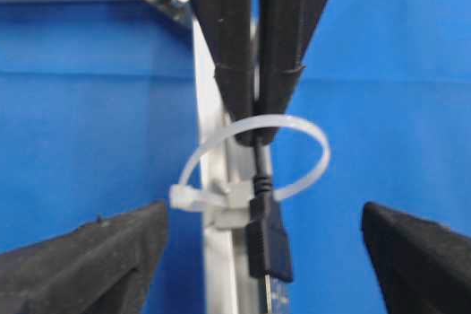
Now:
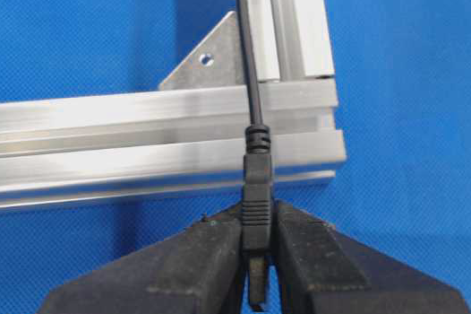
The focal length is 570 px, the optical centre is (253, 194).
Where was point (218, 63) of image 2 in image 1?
out of view
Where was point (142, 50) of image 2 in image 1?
out of view
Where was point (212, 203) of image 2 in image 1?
out of view
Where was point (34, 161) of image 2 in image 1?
out of view
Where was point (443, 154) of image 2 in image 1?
out of view
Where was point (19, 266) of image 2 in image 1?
out of view
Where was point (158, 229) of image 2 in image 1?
out of view
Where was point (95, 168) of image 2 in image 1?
out of view
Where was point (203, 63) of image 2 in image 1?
out of view
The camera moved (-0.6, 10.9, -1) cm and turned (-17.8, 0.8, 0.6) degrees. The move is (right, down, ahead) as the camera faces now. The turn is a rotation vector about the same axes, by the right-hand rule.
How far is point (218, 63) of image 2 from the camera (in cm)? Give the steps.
In image 1: out of view, so can't triangulate
Depth by eye ≈ 19.9 cm
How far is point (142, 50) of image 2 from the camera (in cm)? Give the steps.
In image 1: out of view, so can't triangulate
Depth by eye ≈ 21.9 cm
